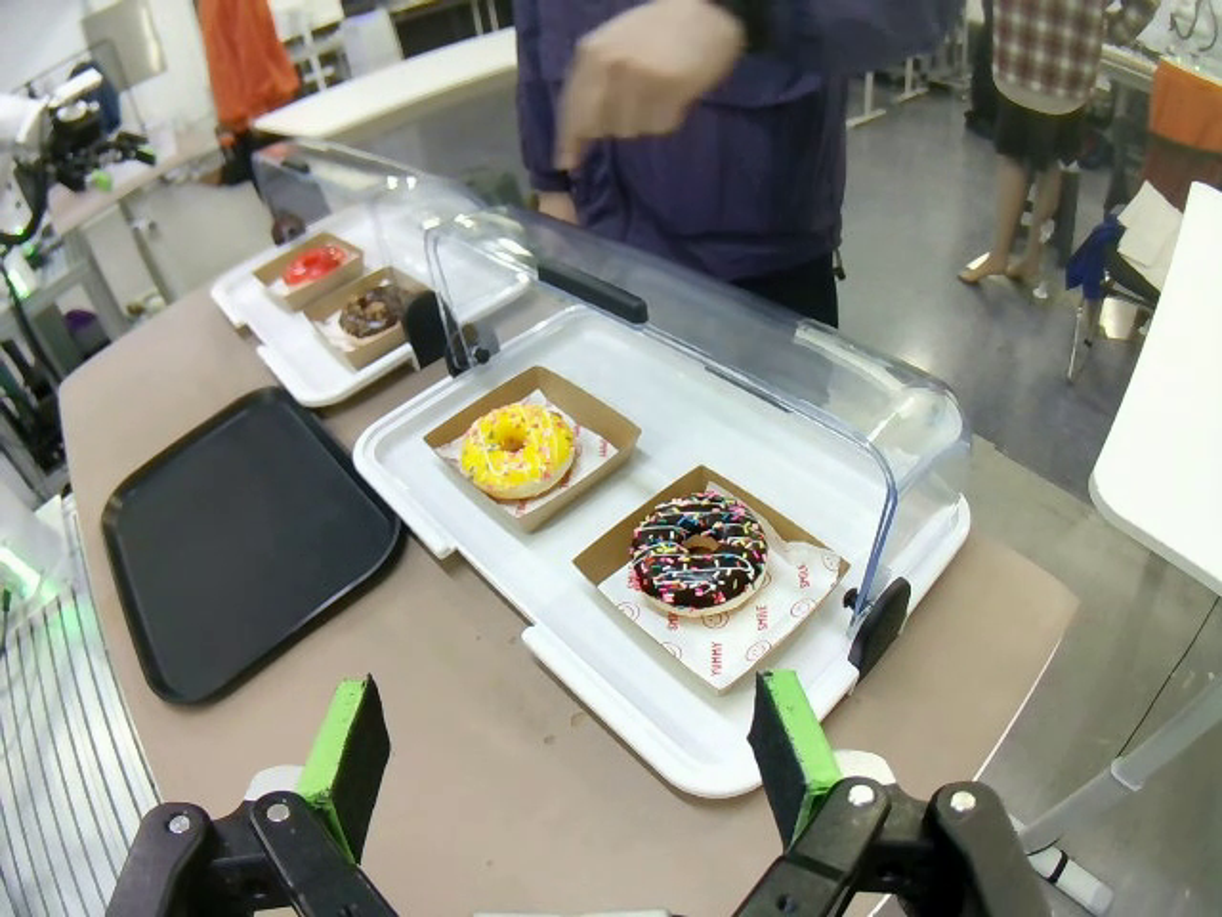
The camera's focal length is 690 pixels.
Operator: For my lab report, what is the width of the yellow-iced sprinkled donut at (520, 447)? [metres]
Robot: Close to 0.091m.
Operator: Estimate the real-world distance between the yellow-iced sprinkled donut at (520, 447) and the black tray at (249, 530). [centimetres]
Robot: Around 26.7cm.
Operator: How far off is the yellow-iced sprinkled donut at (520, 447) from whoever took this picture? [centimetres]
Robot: That's 57.7cm.
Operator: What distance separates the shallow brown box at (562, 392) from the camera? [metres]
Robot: It's about 0.614m away.
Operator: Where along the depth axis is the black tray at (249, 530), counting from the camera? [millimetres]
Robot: Approximately 574mm.
